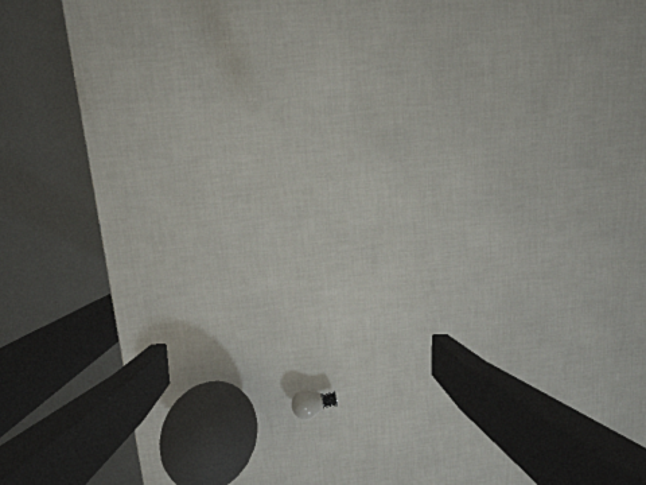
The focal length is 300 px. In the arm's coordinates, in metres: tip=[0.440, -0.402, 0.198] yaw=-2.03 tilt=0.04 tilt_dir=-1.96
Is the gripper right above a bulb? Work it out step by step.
Bulb: at (311, 403)
Going straight down, the gripper lands at: (290, 276)
Offset right in the picture ≈ 0.012 m
Offset up in the picture ≈ -0.096 m
Picture right, in the arm's axes = (cos(yaw), sin(yaw)) = (cos(-2.03), sin(-2.03)) = (-0.443, -0.896)
Picture up, in the arm's axes = (-sin(yaw), cos(yaw)) = (0.896, -0.443)
Move = offset right * picture right + offset up * picture up = 0.012 * (-0.443, -0.896) + (-0.096) * (0.896, -0.443) = (-0.091, 0.032) m
New position = tip + move = (0.440, -0.402) + (-0.091, 0.032) = (0.349, -0.370) m
Distance to move = sqrt((-0.091)^2 + 0.032^2) = 0.096 m
Lined up (within 0.02 m)? 0.096 >= 0.02, so no
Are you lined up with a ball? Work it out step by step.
Ball: at (209, 435)
Going straight down, the gripper lands at: (290, 276)
Offset right in the picture ≈ -0.055 m
Offset up in the picture ≈ -0.084 m
Picture right, in the arm's axes = (cos(yaw), sin(yaw)) = (cos(-2.03), sin(-2.03)) = (-0.443, -0.896)
Picture up, in the arm's axes = (-sin(yaw), cos(yaw)) = (0.896, -0.443)
Move = offset right * picture right + offset up * picture up = -0.055 * (-0.443, -0.896) + (-0.084) * (0.896, -0.443) = (-0.051, 0.086) m
New position = tip + move = (0.440, -0.402) + (-0.051, 0.086) = (0.389, -0.316) m
Distance to move = sqrt((-0.051)^2 + 0.086^2) = 0.100 m
Lined up (within 0.02 m)? 0.100 >= 0.02, so no
